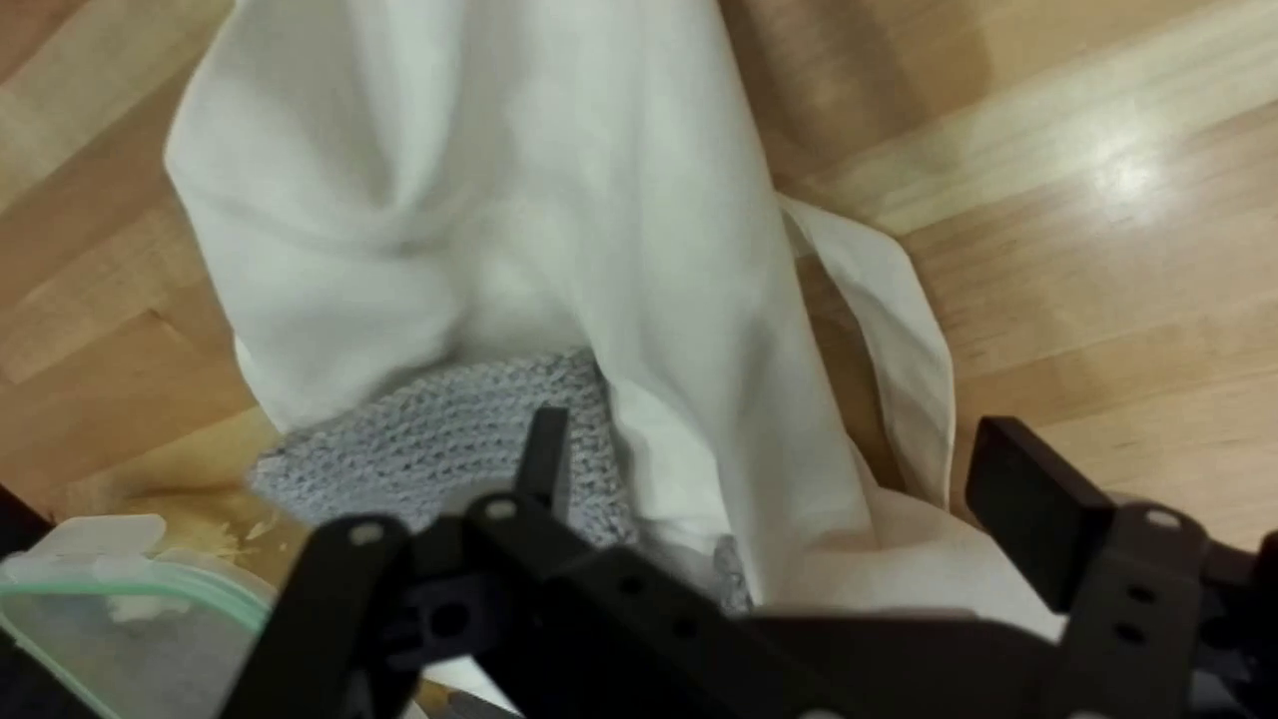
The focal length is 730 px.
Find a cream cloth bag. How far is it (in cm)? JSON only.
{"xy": [519, 201], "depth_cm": 21.6}
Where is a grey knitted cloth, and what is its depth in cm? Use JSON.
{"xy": [439, 430], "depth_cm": 23.3}
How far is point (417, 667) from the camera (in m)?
0.11
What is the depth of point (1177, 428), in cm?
21.9
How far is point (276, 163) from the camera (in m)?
0.19
